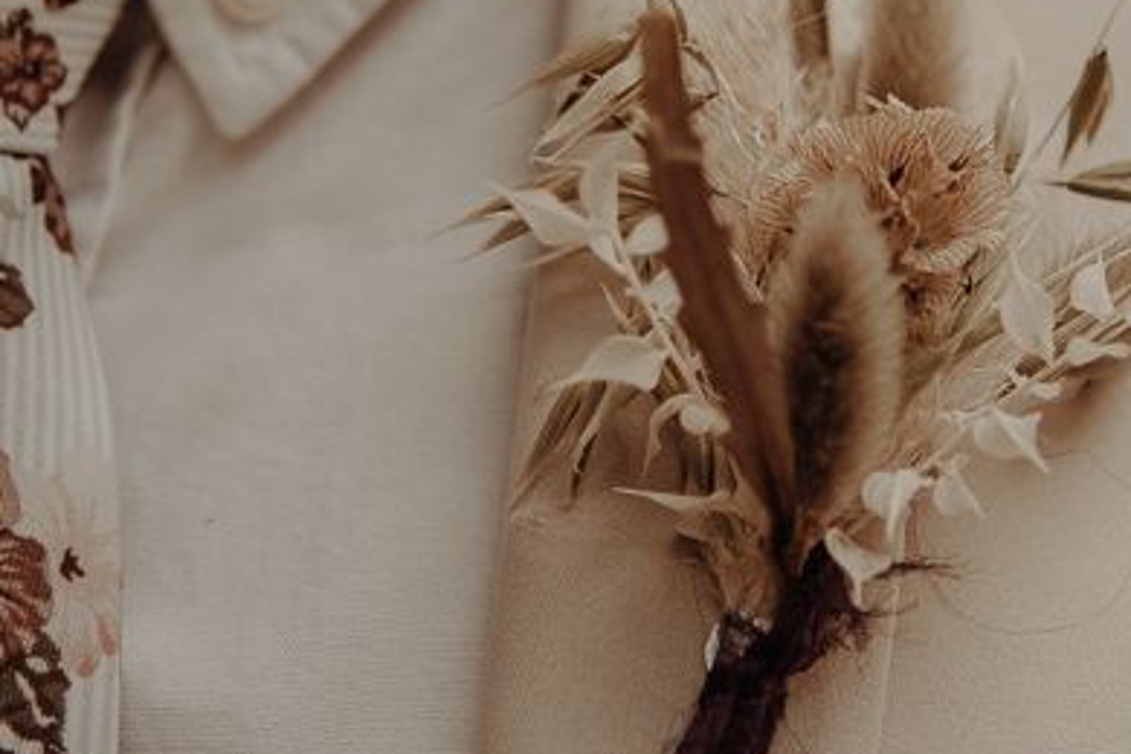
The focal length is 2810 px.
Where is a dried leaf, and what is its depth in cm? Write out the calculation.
Location: (711, 271)
Edges: (642, 21), (781, 526)
Apparent size = sqrt((781 - 642)^2 + (526 - 21)^2) = 524 px
True size ≈ 5.7 cm
Distance from the camera = focal length * true size / apparent size = 2810 * 5.7 / 524 = 30.6 cm
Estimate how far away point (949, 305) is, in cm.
33.7
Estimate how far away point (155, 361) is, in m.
0.40
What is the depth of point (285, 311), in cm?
40.1
